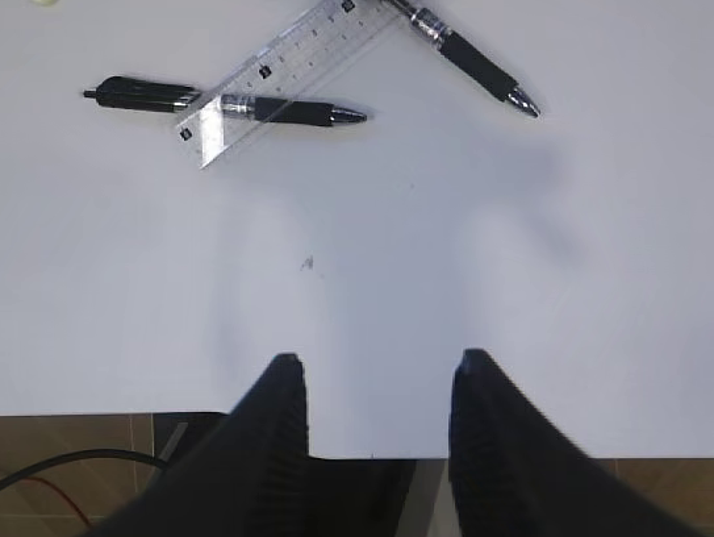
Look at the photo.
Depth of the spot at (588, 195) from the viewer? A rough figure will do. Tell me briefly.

Somewhere near 29 cm.

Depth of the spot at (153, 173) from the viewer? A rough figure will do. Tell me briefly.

Somewhere near 33 cm.

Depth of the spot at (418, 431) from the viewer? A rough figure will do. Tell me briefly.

Somewhere near 31 cm.

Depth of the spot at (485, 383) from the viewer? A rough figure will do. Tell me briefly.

Somewhere near 10 cm.

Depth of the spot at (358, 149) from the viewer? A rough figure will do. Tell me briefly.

Somewhere near 31 cm.

